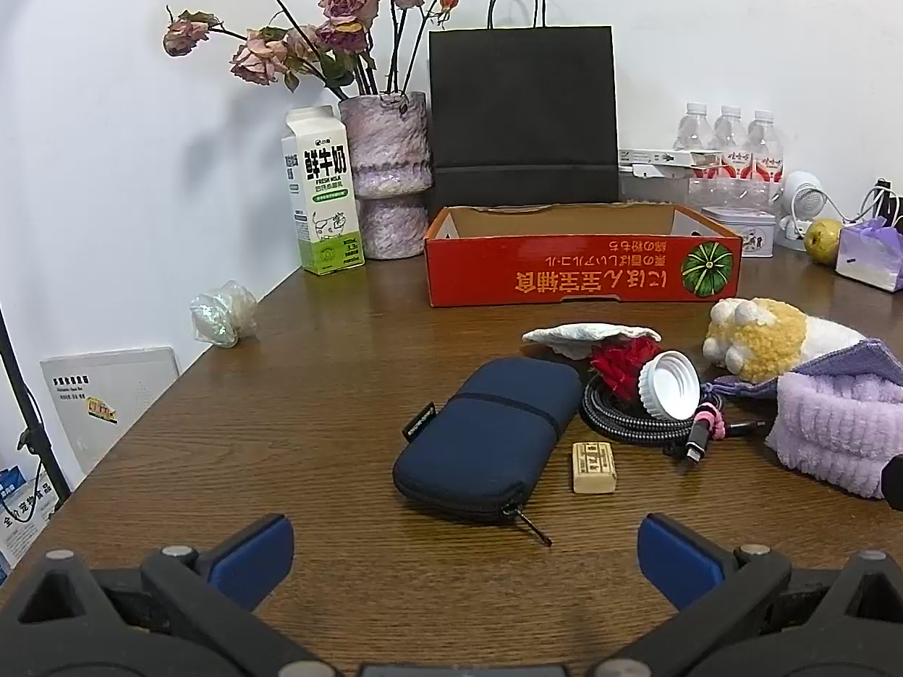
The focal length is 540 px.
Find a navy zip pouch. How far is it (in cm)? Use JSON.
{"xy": [488, 443], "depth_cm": 26.8}
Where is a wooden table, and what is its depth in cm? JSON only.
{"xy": [325, 424], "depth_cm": 35.5}
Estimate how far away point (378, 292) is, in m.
0.619
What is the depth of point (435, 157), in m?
0.696
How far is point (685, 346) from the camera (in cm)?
43.3
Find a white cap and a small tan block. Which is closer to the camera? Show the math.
White cap: at (670, 385), depth ≈ 30.3 cm
Small tan block: at (594, 468), depth ≈ 26.9 cm
Depths: 26.9 < 30.3
Closer: small tan block
